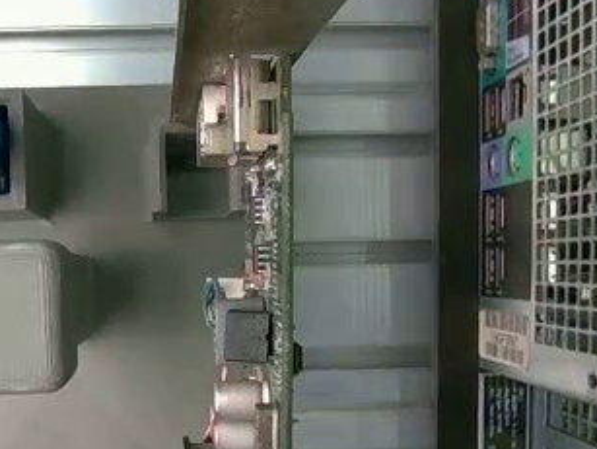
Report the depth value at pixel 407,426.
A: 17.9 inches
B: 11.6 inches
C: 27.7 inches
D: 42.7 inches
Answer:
B
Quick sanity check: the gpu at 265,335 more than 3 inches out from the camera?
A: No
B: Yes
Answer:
B
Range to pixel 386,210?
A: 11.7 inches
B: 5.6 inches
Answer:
A
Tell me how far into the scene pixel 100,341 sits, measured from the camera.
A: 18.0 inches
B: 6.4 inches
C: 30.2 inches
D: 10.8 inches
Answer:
D
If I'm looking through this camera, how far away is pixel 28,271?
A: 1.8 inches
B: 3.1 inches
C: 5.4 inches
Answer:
C
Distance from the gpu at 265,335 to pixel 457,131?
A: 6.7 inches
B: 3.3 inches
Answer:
A
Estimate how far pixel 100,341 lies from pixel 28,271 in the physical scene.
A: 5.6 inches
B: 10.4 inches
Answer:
A
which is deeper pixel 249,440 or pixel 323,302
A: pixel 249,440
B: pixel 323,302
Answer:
B
